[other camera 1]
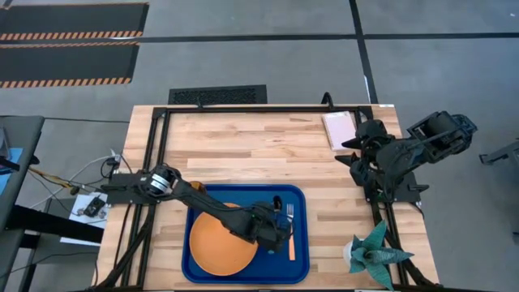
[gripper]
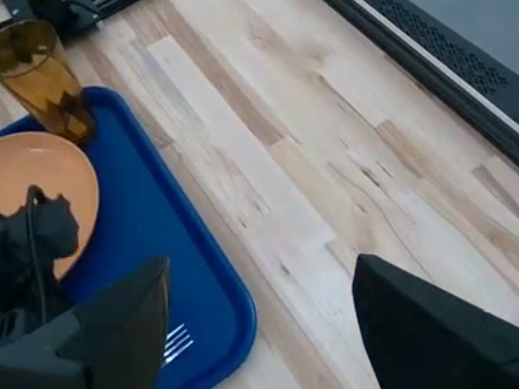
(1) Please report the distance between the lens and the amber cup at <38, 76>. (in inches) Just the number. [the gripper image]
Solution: 20.5
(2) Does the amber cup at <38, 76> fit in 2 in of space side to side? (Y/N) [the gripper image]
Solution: N.
